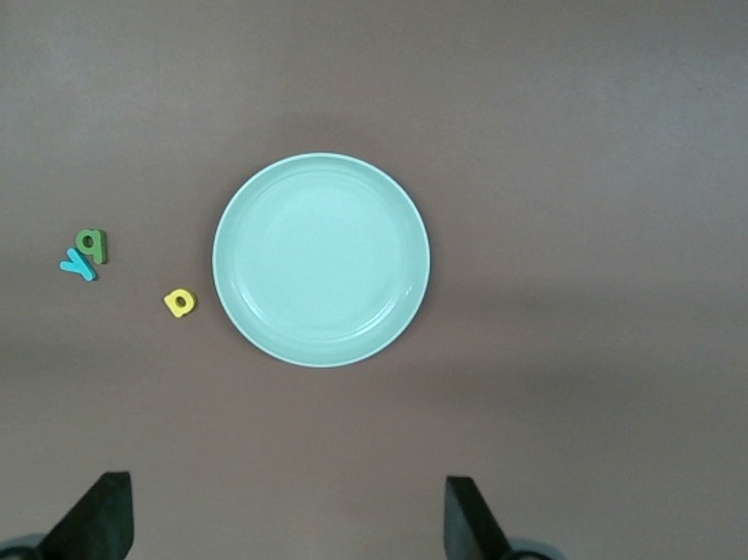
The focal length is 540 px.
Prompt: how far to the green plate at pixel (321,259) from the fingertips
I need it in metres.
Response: 0.356

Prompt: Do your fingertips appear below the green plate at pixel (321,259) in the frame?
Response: yes

